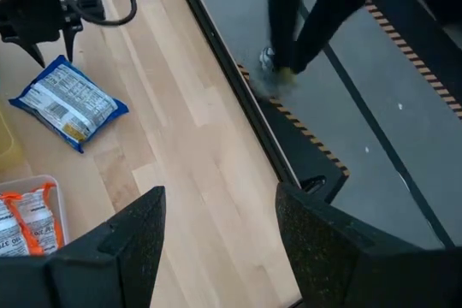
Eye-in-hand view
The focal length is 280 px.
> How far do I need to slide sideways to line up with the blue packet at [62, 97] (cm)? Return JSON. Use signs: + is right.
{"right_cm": -22.0}
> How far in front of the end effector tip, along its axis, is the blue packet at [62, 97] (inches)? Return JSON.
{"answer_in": 13.5}
